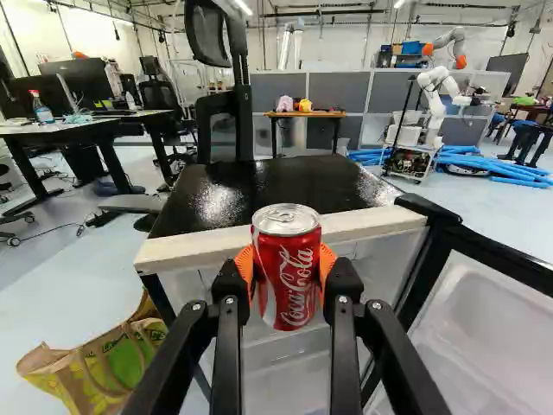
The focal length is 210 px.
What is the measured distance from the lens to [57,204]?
6.874 feet

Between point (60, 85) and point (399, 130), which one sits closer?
point (60, 85)

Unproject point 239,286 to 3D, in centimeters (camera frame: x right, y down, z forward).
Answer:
(-2.9, 4.6, 13.5)

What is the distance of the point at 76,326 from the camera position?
3.249ft

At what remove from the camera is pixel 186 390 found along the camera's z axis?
0.102 meters

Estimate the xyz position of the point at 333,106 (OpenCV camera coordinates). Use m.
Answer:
(0.702, -1.591, 2.993)

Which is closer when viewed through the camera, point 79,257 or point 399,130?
point 79,257

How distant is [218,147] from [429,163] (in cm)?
245.9

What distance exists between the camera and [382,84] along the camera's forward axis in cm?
274.9

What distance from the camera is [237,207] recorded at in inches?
15.18

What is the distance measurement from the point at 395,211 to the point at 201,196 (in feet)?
1.204

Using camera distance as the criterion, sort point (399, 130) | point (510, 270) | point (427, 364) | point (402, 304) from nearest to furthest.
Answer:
1. point (510, 270)
2. point (427, 364)
3. point (402, 304)
4. point (399, 130)

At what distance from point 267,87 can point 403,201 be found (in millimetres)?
3220

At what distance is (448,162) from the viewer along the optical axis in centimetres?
269.2

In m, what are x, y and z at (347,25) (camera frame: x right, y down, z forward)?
(1.779, -5.386, 5.728)

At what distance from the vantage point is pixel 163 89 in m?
2.260

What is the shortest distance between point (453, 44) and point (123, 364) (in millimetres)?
4575

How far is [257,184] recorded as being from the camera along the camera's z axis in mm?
477

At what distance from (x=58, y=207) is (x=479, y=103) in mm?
4363

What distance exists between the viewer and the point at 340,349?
9.9 cm

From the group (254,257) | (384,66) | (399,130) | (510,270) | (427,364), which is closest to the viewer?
(254,257)

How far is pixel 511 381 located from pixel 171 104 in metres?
3.067

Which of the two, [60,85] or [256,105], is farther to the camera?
[256,105]
